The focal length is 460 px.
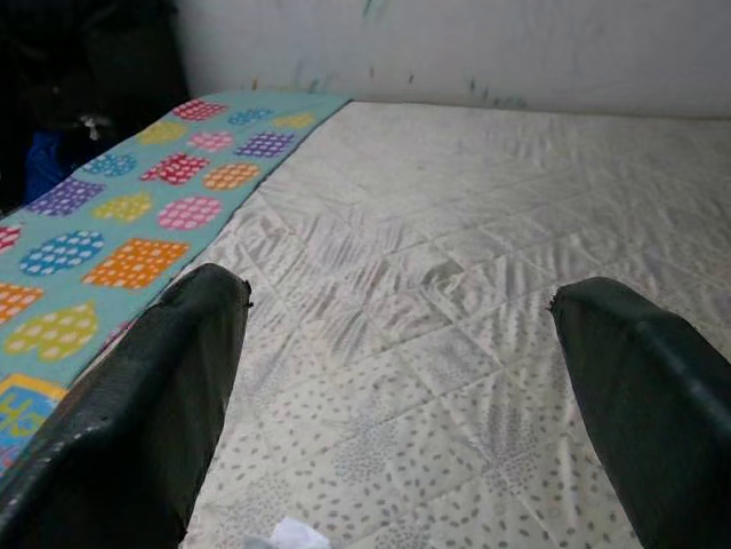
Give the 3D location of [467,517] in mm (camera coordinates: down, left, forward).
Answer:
(226, -97, 427)

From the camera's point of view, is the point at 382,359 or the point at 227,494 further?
the point at 382,359

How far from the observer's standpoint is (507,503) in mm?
435

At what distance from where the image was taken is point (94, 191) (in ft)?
3.285

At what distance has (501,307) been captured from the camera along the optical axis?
650mm

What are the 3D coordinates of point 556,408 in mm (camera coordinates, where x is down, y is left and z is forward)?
(152, -216, 515)

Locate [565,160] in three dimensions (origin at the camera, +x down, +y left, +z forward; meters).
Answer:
(-0.245, -0.444, 1.010)

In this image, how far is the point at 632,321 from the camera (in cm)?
7.7

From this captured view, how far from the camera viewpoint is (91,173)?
1068 mm

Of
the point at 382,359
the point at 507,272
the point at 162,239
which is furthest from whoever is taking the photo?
the point at 162,239

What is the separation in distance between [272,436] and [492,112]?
107.9cm

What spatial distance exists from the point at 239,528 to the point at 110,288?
0.469 m

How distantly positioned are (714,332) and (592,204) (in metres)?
0.335

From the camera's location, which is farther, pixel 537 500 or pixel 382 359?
pixel 382 359

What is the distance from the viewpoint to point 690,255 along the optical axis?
730 mm

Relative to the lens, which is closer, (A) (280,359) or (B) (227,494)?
(B) (227,494)

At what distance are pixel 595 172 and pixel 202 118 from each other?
1.009m

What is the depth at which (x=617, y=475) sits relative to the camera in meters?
0.082

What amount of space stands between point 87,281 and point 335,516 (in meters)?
0.573

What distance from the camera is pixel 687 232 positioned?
778 mm

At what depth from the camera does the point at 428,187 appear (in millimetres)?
941

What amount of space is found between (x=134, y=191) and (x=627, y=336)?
1071 mm

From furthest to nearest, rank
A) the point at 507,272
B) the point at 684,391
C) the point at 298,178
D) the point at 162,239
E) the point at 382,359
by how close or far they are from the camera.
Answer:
the point at 298,178
the point at 162,239
the point at 507,272
the point at 382,359
the point at 684,391
